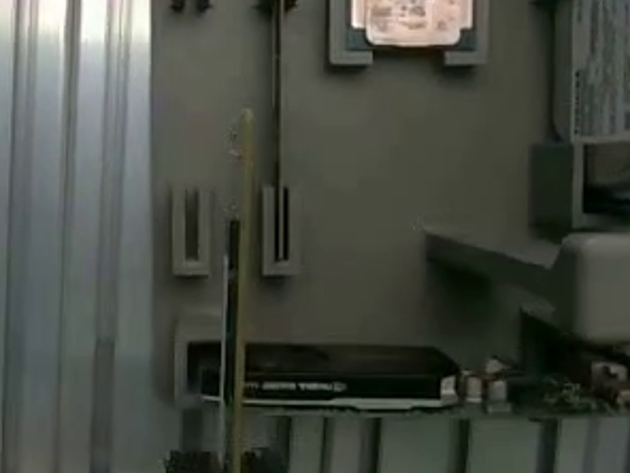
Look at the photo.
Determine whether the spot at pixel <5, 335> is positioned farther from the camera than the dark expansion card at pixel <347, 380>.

yes

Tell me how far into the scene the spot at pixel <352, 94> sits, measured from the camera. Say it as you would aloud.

three hundred fifty-six millimetres

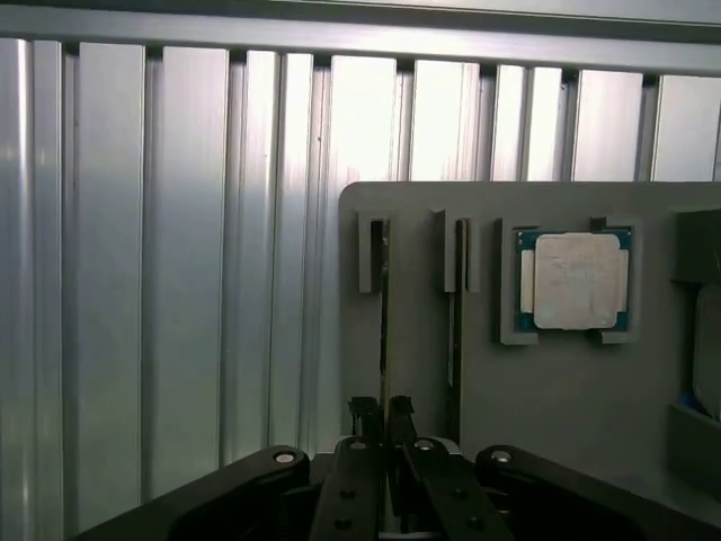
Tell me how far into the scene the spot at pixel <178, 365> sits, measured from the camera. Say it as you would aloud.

two hundred eighteen millimetres

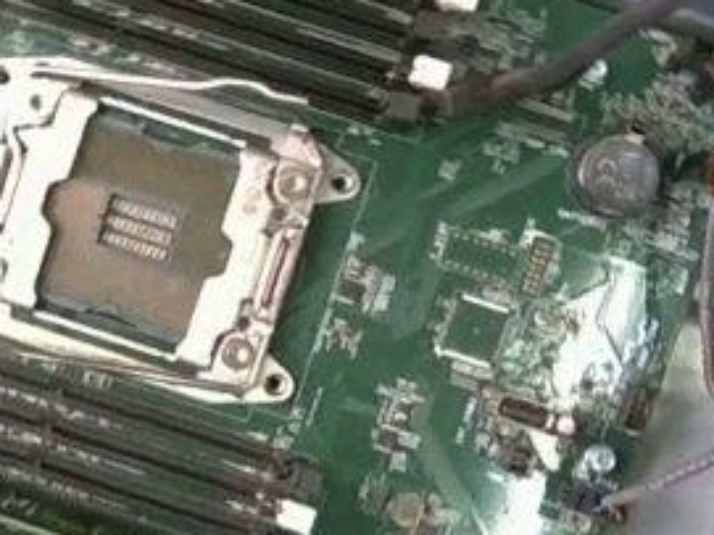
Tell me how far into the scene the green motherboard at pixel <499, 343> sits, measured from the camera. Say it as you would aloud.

two hundred eighty-five millimetres

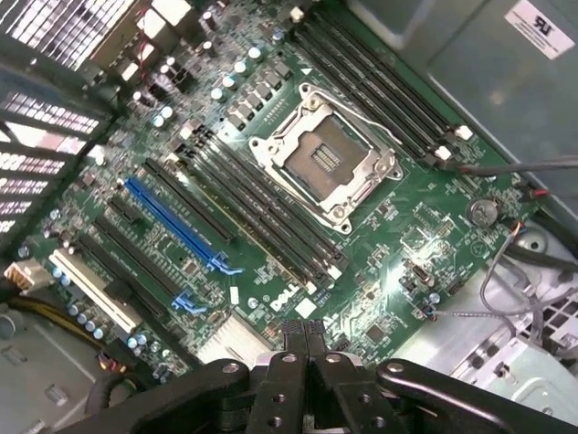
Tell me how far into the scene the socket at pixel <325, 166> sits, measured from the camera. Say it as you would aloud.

two hundred seventy-five millimetres

